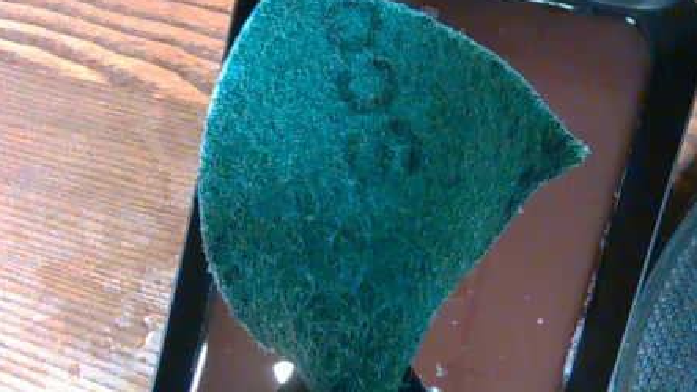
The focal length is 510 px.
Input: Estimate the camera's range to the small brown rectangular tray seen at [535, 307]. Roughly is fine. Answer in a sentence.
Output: The depth is 0.23 meters.
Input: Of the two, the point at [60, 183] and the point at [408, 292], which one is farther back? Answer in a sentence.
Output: I think the point at [60, 183].
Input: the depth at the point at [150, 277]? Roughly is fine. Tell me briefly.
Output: Approximately 0.27 meters.
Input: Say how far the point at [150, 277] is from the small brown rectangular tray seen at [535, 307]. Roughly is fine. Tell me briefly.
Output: Approximately 0.19 meters.
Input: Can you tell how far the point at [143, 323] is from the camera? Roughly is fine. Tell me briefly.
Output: 0.27 meters, roughly.
